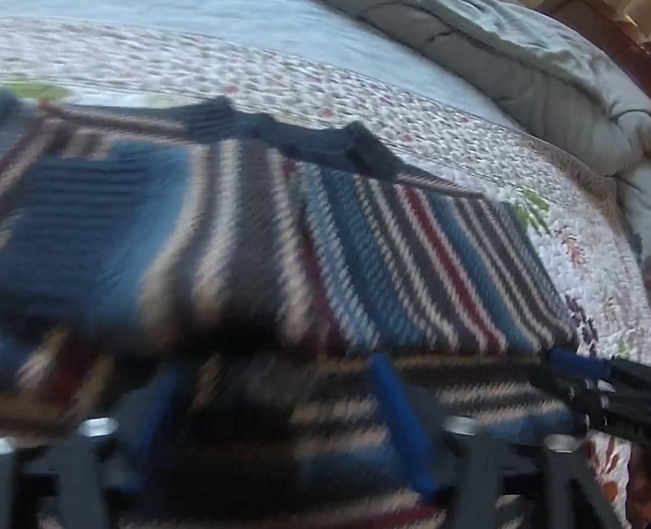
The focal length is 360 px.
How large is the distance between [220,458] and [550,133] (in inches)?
30.28

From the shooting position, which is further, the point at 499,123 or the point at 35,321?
the point at 499,123

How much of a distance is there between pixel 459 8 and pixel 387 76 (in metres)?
0.300

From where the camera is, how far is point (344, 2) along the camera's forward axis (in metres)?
0.584

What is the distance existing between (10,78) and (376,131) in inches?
15.05

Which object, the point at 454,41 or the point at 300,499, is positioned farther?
the point at 454,41

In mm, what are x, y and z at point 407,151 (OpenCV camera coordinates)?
(93, -124, 380)

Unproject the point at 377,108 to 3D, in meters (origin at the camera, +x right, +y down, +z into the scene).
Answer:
(0.068, -0.188, 0.409)

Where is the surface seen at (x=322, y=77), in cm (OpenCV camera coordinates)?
(0.2, -22.9, 40.1)

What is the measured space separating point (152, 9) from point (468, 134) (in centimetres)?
48.8

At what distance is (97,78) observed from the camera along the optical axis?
248mm

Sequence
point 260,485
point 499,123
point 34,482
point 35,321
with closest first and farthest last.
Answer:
point 34,482 < point 35,321 < point 260,485 < point 499,123

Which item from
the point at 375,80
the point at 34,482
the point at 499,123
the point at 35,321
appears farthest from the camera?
the point at 499,123

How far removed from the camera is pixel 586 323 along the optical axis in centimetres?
37.4

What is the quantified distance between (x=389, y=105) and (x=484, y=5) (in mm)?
484

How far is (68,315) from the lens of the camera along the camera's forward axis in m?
0.118

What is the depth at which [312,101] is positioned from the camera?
1.169 ft

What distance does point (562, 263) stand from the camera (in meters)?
0.415

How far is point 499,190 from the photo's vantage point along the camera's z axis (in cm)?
43.0

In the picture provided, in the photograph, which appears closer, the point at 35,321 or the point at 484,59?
the point at 35,321

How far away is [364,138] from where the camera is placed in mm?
321

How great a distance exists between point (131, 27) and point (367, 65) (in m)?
0.340

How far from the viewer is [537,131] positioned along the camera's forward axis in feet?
2.002
